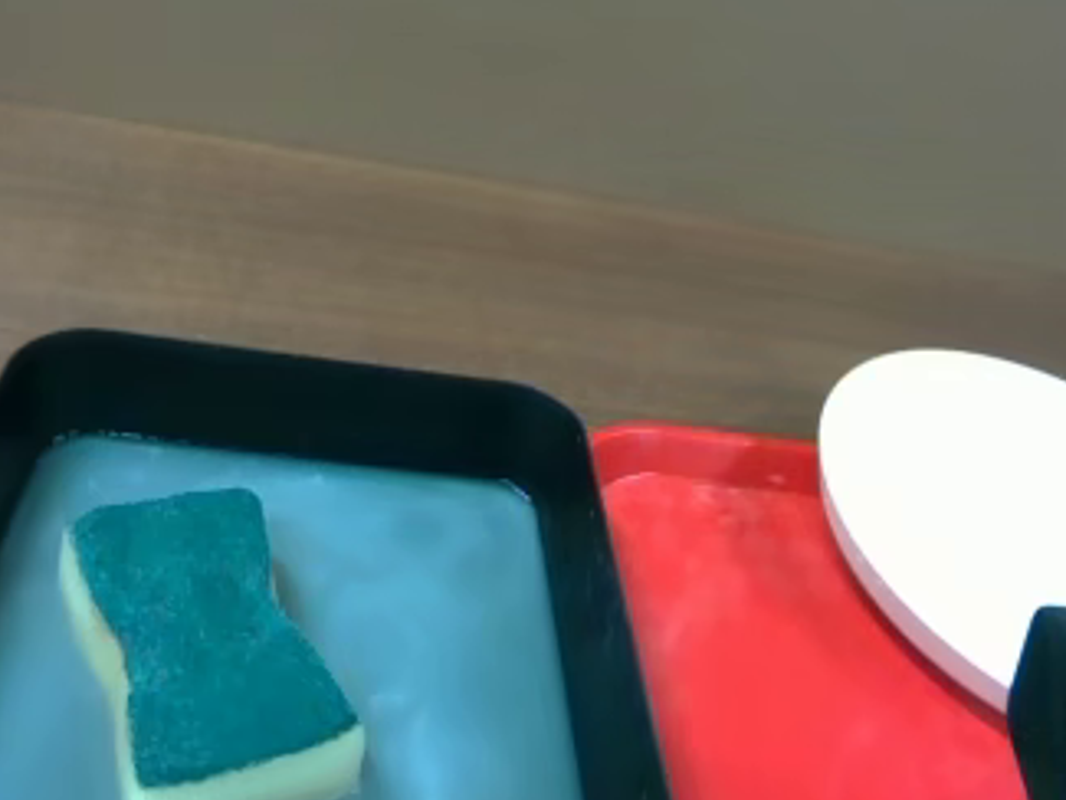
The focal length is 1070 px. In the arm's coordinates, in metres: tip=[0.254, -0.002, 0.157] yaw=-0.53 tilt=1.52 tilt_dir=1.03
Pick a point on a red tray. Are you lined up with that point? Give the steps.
Red tray: pixel (844, 775)
Spot straight below the gripper: below the image
Offset right in the image ~ 0.141 m
Offset up in the image ~ 0.133 m
Image right, in the arm's axes = (cos(yaw), sin(yaw)) = (cos(-0.53), sin(-0.53)) = (0.863, -0.506)
Image up, in the arm's axes = (-sin(yaw), cos(yaw)) = (0.506, 0.863)
Move = offset right * image right + offset up * image up = 0.141 * (0.863, -0.506) + 0.133 * (0.506, 0.863) = (0.189, 0.043) m
New position = tip + move = (0.254, -0.002) + (0.189, 0.043) = (0.443, 0.041) m
Length of the move = sqrt(0.189**2 + 0.043**2) = 0.194 m
Lined up (within 0.02 m)? 0.194 >= 0.02, so no
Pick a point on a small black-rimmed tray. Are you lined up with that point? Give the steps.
Small black-rimmed tray: pixel (411, 470)
Spot straight below the gripper: below the image
Offset right in the image ~ 0.007 m
Offset up in the image ~ 0.234 m
Image right, in the arm's axes = (cos(yaw), sin(yaw)) = (cos(-0.53), sin(-0.53)) = (0.863, -0.506)
Image up, in the arm's axes = (-sin(yaw), cos(yaw)) = (0.506, 0.863)
Move = offset right * image right + offset up * image up = 0.007 * (0.863, -0.506) + 0.234 * (0.506, 0.863) = (0.124, 0.198) m
New position = tip + move = (0.254, -0.002) + (0.124, 0.198) = (0.378, 0.196) m
Length of the move = sqrt(0.124**2 + 0.198**2) = 0.234 m
Lined up (within 0.02 m)? 0.234 >= 0.02, so no
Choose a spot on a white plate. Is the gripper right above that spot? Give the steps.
White plate: pixel (1018, 500)
Spot straight below the gripper: below the image
Offset right in the image ~ 0.252 m
Offset up in the image ~ 0.266 m
Image right, in the arm's axes = (cos(yaw), sin(yaw)) = (cos(-0.53), sin(-0.53)) = (0.863, -0.506)
Image up, in the arm's axes = (-sin(yaw), cos(yaw)) = (0.506, 0.863)
Move = offset right * image right + offset up * image up = 0.252 * (0.863, -0.506) + 0.266 * (0.506, 0.863) = (0.352, 0.102) m
New position = tip + move = (0.254, -0.002) + (0.352, 0.102) = (0.606, 0.100) m
Length of the move = sqrt(0.352**2 + 0.102**2) = 0.366 m
Lined up (within 0.02 m)? 0.366 >= 0.02, so no
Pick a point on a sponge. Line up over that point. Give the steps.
Sponge: pixel (237, 729)
Spot straight below the gripper: below the image
Offset right in the image ~ -0.029 m
Offset up in the image ~ 0.098 m
Image right, in the arm's axes = (cos(yaw), sin(yaw)) = (cos(-0.53), sin(-0.53)) = (0.863, -0.506)
Image up, in the arm's axes = (-sin(yaw), cos(yaw)) = (0.506, 0.863)
Move = offset right * image right + offset up * image up = -0.029 * (0.863, -0.506) + 0.098 * (0.506, 0.863) = (0.025, 0.099) m
New position = tip + move = (0.254, -0.002) + (0.025, 0.099) = (0.279, 0.097) m
Length of the move = sqrt(0.025**2 + 0.099**2) = 0.102 m
Already lined up (within 0.02 m)? 0.102 >= 0.02, so no
